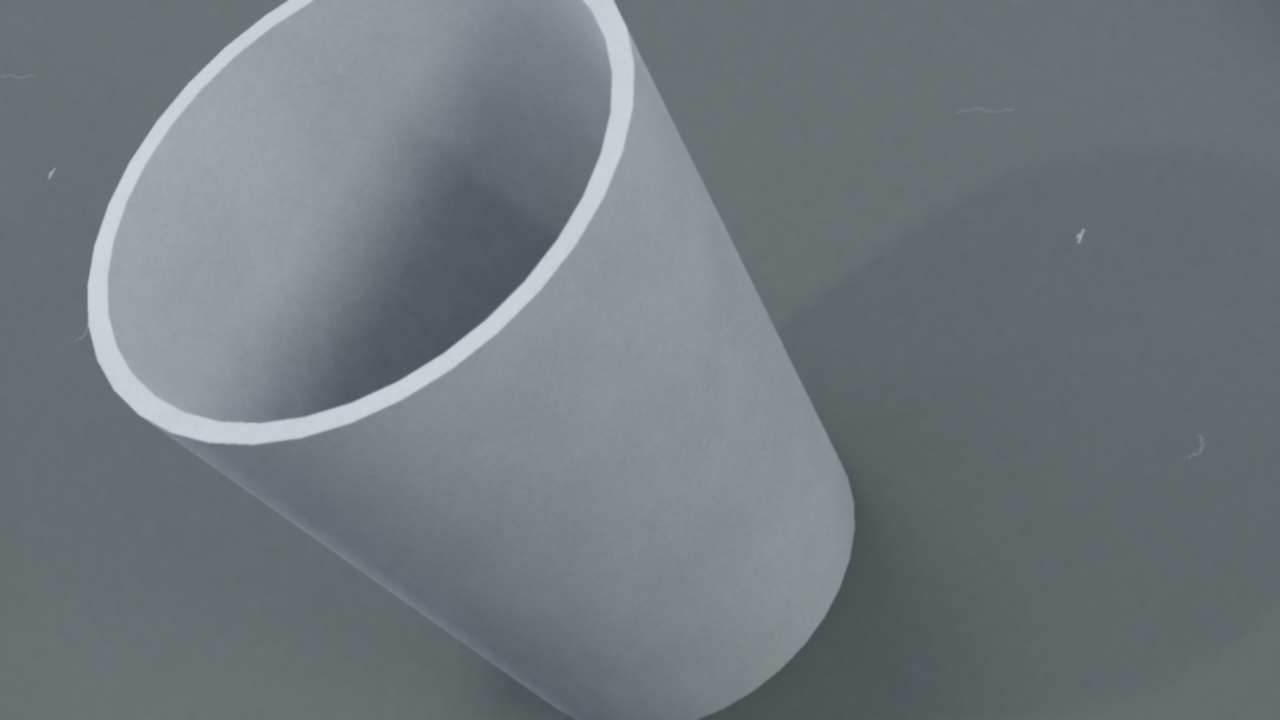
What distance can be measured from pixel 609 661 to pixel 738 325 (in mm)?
51

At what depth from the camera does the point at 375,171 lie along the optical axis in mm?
438

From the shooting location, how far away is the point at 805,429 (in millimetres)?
432

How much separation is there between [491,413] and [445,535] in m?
0.025

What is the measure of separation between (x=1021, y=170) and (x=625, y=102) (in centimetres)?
11.1

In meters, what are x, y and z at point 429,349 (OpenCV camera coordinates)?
(-0.030, -0.002, 0.454)

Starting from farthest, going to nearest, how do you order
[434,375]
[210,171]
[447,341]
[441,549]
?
[447,341] → [210,171] → [441,549] → [434,375]

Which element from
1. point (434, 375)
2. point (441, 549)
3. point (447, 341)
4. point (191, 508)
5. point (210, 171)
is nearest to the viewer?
point (434, 375)

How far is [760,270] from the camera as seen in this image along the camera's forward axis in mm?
487

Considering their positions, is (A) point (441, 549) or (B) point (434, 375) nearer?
(B) point (434, 375)

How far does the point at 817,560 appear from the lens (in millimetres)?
436

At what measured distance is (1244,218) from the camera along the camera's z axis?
0.449 meters

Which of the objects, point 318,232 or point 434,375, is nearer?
point 434,375

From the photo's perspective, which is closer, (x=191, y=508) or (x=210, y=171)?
(x=210, y=171)

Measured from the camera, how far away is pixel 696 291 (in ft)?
1.299

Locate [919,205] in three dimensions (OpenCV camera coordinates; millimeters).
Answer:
(42, -23, 480)

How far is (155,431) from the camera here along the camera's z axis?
1.744 feet

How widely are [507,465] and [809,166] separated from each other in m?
0.127

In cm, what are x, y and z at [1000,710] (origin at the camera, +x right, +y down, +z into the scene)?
(4.8, 4.7, 41.9)

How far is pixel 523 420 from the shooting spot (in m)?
0.379

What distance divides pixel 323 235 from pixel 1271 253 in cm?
13.3

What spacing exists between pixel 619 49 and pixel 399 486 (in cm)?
6.0

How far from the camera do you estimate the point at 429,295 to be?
1.480ft
